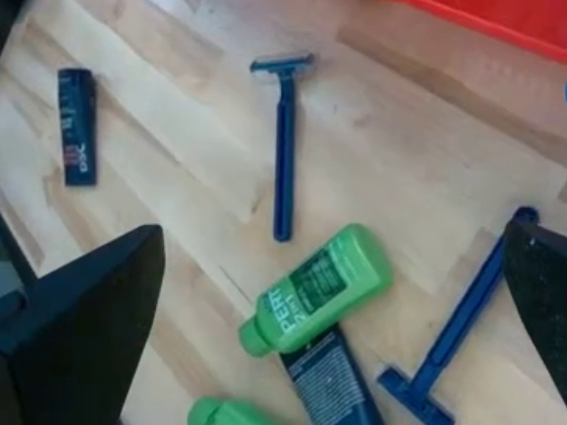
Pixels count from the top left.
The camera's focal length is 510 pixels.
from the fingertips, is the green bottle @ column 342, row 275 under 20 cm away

Yes.

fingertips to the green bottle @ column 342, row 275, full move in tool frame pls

Right 1.3 cm; down 8.7 cm; forward 12.6 cm.

